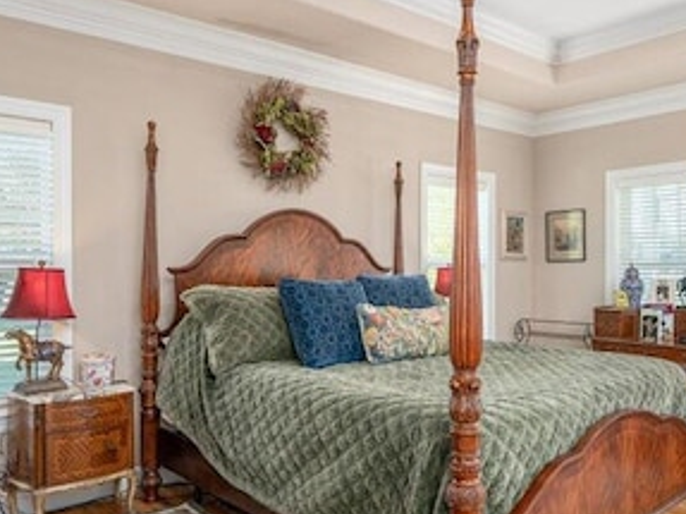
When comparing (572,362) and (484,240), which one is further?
(484,240)

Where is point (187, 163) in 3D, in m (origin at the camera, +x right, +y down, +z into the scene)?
(-0.91, -0.56, 4.24)

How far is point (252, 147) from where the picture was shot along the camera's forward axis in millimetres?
4456

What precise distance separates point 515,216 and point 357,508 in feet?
13.6

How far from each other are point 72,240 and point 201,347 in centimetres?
93

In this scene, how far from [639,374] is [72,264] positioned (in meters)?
3.00

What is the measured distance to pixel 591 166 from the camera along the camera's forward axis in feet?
19.1

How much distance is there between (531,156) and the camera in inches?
250

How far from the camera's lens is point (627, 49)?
4761 mm

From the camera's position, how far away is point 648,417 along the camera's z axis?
9.74 ft

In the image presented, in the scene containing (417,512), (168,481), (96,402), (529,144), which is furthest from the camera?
(529,144)

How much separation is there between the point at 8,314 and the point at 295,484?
5.22ft

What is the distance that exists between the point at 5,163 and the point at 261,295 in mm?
1456

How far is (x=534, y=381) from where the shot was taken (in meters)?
3.03

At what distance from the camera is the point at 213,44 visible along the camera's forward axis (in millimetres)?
4291

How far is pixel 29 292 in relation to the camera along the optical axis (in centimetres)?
335

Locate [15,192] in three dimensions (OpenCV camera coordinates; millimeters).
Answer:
(-1664, -333, 3710)

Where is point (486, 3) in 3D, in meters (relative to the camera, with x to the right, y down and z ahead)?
(0.96, -1.67, 4.42)

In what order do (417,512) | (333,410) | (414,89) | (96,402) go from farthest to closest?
(414,89), (96,402), (333,410), (417,512)

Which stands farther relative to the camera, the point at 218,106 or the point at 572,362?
the point at 218,106

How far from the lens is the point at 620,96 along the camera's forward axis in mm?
5496

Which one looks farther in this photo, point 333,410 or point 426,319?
point 426,319

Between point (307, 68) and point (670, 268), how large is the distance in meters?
3.28
